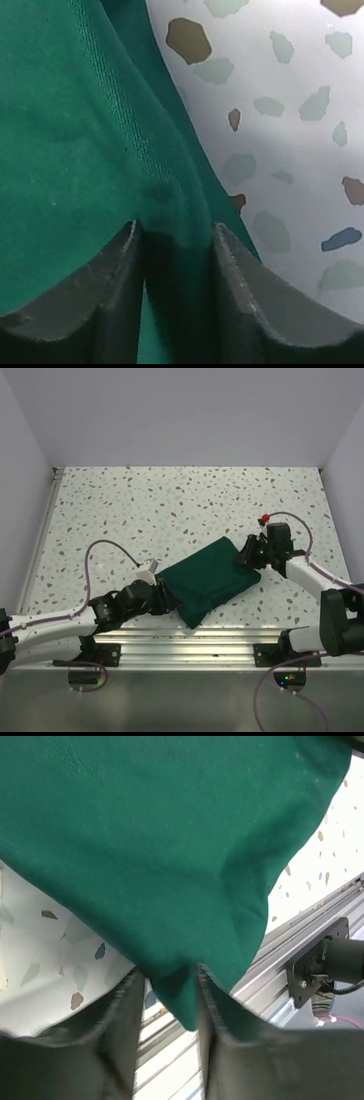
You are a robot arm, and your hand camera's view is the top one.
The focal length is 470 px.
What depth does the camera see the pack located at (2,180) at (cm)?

Looks like 18.8 cm.

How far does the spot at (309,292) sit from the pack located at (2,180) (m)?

Roughly 0.129 m in a straight line.

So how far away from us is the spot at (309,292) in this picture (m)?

The camera is 0.186 m from the spot at (309,292).

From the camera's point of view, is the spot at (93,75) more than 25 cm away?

no

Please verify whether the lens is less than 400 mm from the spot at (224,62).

yes

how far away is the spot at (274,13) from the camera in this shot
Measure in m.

About 0.163 m from the camera.

